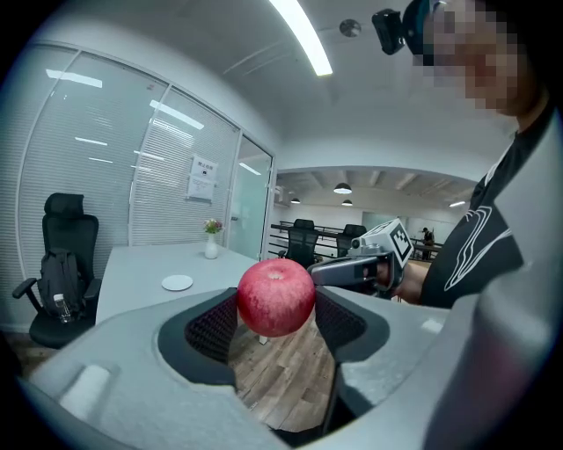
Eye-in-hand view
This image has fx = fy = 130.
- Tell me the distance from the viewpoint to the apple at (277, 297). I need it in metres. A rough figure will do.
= 0.08
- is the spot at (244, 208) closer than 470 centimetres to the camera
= yes
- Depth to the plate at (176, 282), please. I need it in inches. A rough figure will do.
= 21
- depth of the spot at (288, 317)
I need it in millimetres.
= 80
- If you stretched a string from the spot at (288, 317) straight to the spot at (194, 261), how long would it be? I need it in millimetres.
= 1023
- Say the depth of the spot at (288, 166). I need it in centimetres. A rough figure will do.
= 255
